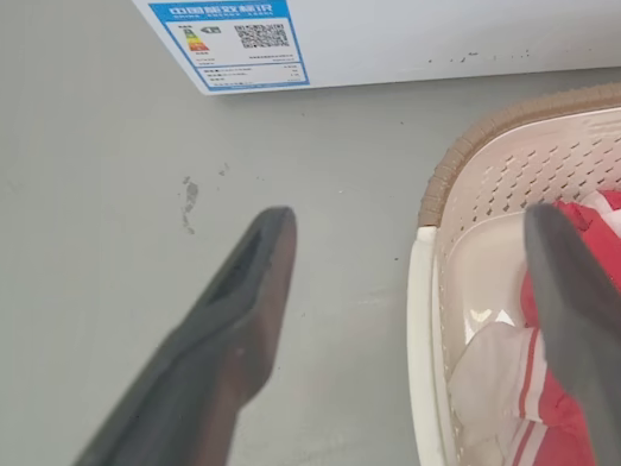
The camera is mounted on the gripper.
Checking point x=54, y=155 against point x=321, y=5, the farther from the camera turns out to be point x=54, y=155.
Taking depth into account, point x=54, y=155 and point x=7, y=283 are 10cm apart.
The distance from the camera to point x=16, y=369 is 45cm.
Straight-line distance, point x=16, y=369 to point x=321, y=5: 33cm.
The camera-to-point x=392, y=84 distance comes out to 44cm.
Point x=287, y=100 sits 45cm from the camera.
